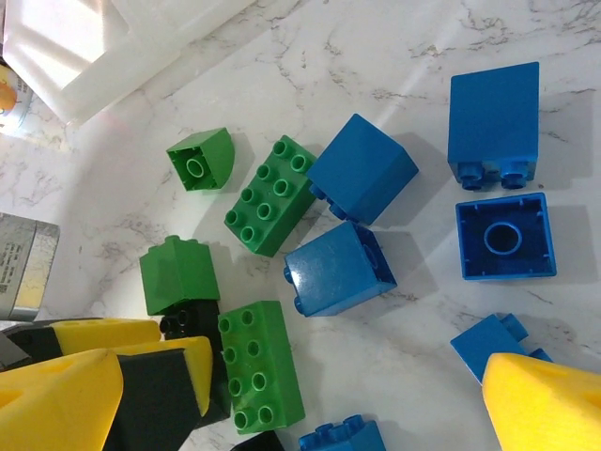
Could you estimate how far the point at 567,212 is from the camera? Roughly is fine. 15 centimeters
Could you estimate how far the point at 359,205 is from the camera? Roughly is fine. 17 centimeters
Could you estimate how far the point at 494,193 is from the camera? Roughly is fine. 17 centimeters
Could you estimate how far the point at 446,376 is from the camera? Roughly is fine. 16 centimeters
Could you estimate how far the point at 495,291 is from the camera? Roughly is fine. 16 centimeters
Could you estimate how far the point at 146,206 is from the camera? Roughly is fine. 29 centimeters
